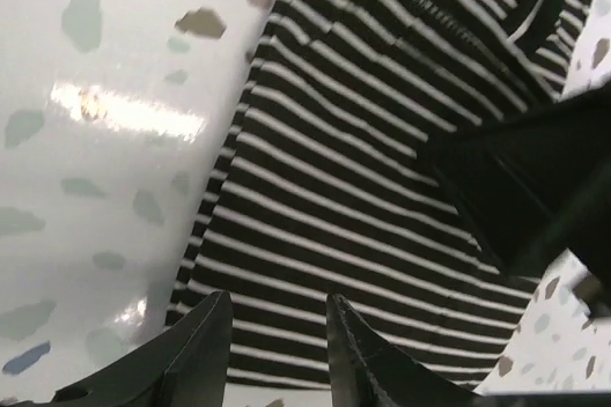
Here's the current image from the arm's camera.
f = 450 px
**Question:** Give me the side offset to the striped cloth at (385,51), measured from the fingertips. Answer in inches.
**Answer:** 1.8 in right

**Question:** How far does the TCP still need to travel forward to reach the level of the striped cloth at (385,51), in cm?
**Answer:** 11.2 cm

